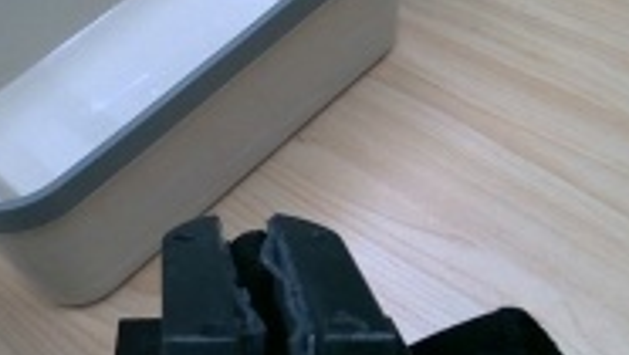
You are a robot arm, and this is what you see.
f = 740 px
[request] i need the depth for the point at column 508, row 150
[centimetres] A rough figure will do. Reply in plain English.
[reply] It's 37cm away.
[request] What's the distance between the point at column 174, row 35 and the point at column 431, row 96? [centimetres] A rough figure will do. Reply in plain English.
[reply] About 16cm, straight-line.
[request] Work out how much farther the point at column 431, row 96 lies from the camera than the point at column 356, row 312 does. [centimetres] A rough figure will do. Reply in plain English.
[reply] My estimate is 31cm.
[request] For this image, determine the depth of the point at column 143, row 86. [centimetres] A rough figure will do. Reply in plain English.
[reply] It's 42cm away.
